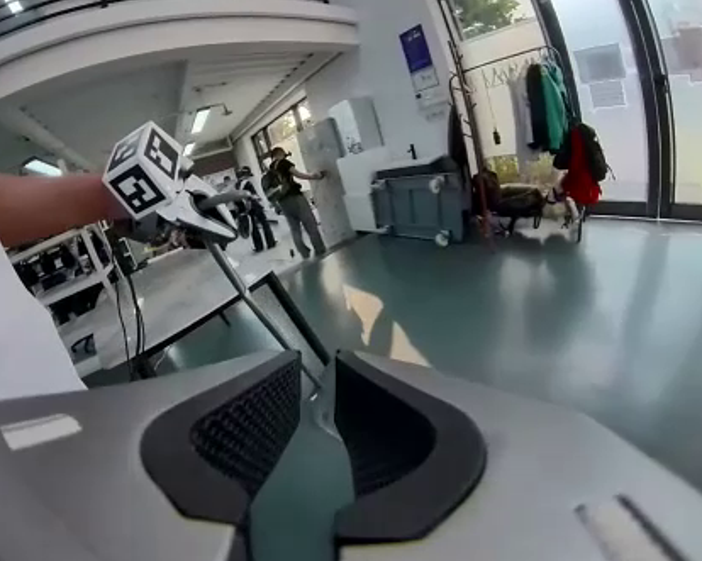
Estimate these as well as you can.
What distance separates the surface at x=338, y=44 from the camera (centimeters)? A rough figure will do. The surface at x=338, y=44 is at a depth of 210 cm.
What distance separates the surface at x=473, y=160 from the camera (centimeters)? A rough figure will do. The surface at x=473, y=160 is at a depth of 222 cm.
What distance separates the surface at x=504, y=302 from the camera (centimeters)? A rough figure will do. The surface at x=504, y=302 is at a depth of 145 cm.
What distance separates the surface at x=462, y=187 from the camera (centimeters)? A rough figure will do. The surface at x=462, y=187 is at a depth of 212 cm.
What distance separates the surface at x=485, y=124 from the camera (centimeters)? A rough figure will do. The surface at x=485, y=124 is at a depth of 193 cm.
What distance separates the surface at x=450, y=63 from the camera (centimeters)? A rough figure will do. The surface at x=450, y=63 is at a depth of 180 cm.
